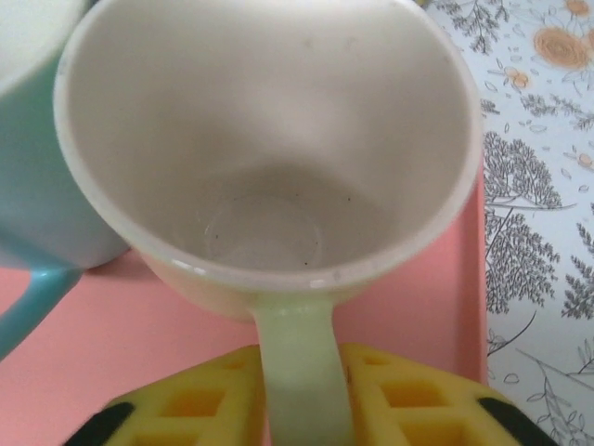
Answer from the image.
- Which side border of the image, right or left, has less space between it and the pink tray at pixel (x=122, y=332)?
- Left.
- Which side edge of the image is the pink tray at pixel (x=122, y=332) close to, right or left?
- Left.
